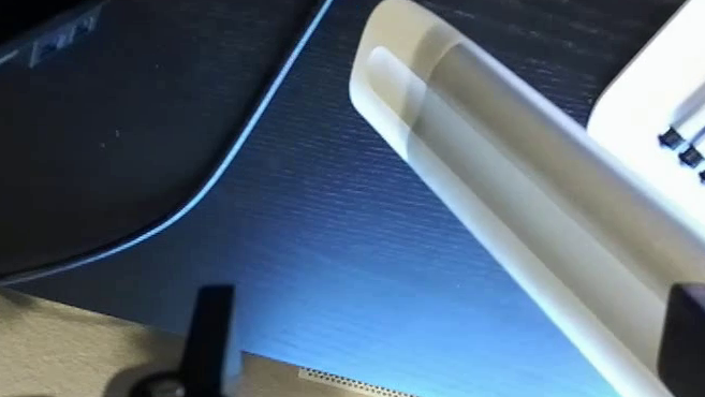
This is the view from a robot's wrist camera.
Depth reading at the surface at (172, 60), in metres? 0.438m
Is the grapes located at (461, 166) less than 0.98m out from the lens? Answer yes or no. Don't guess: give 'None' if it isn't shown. None
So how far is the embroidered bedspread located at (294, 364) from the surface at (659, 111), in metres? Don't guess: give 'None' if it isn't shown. None
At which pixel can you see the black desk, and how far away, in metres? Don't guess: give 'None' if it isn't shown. (176, 109), 0.450m
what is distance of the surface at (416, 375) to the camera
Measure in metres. 0.506m
